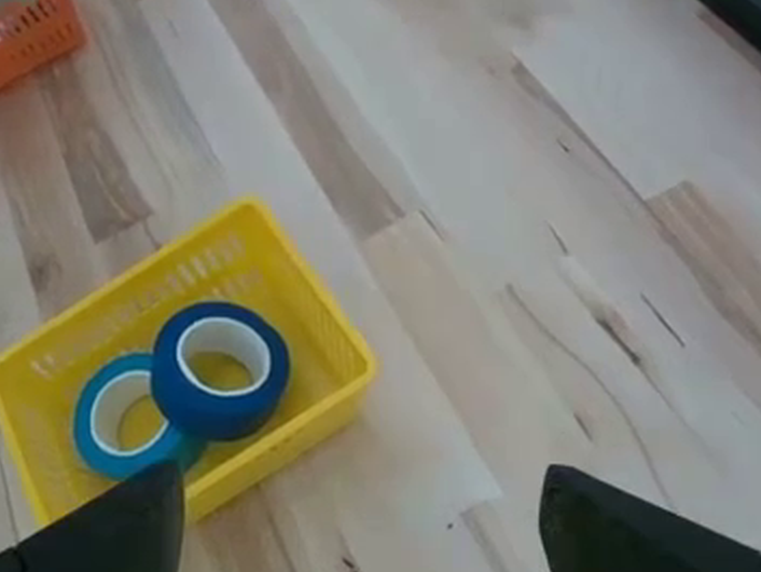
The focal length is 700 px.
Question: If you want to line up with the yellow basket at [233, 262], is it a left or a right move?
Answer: left

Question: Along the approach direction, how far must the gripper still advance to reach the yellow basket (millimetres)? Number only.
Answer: 244

